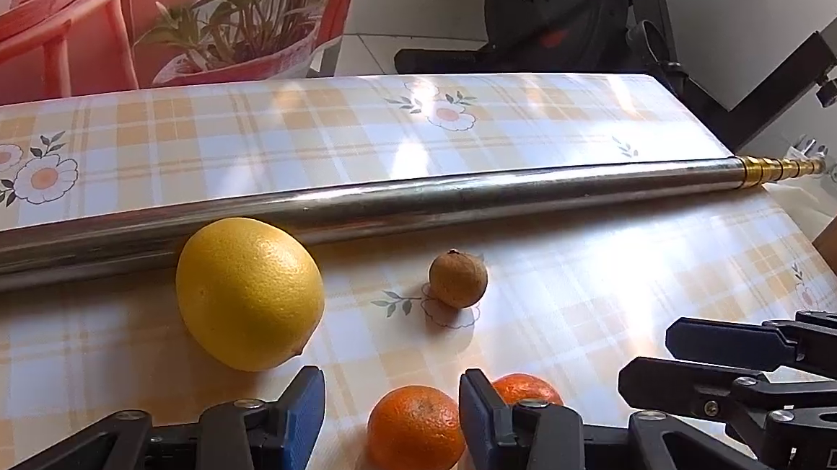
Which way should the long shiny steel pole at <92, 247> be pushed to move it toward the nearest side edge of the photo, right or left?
left
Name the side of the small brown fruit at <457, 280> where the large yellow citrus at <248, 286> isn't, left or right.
right
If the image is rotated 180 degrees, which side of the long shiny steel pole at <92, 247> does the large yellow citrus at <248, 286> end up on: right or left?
left
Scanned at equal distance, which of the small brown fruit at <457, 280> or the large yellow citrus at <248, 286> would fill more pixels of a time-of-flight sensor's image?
the large yellow citrus
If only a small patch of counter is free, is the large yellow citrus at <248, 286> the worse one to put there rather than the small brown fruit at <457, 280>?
yes
